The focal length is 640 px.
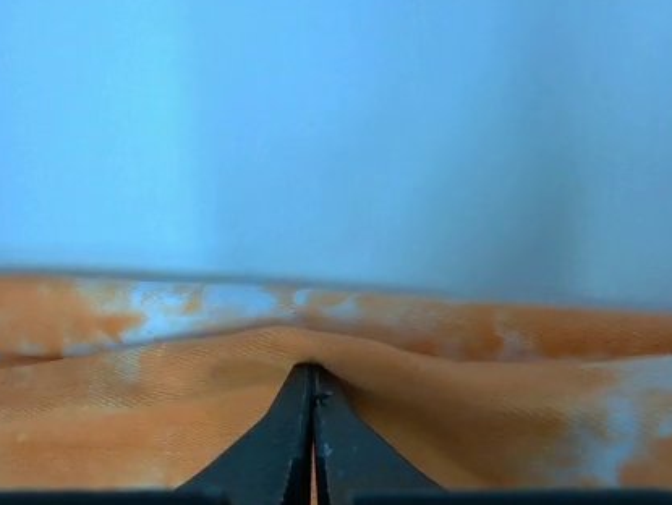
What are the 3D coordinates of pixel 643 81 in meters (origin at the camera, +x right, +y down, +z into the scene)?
(0.062, -0.034, 0.130)

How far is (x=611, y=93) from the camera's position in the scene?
132 millimetres

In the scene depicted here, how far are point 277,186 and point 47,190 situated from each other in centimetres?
6.8

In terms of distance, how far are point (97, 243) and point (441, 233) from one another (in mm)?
91

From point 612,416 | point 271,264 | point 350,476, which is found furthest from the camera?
point 271,264

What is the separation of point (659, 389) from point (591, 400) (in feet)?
0.041

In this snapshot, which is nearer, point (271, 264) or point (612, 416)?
point (612, 416)

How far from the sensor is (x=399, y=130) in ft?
0.474

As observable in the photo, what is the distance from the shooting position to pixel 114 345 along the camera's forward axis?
0.541ft

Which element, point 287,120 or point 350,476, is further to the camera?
point 287,120

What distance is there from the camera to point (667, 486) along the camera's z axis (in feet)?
0.400

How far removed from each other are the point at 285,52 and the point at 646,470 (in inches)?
4.69

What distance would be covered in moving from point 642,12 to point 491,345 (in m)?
0.074

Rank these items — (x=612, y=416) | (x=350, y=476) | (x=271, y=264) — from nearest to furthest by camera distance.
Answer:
1. (x=350, y=476)
2. (x=612, y=416)
3. (x=271, y=264)

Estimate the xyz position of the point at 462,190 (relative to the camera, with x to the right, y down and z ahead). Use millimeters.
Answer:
(28, -14, 141)

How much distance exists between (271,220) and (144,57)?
5.4cm

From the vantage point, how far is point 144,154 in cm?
16.4

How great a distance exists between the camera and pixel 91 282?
166mm

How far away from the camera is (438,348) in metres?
0.140

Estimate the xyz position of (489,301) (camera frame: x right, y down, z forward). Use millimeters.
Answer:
(34, 11, 139)

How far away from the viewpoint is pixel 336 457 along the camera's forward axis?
0.090m

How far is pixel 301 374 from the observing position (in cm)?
13.6
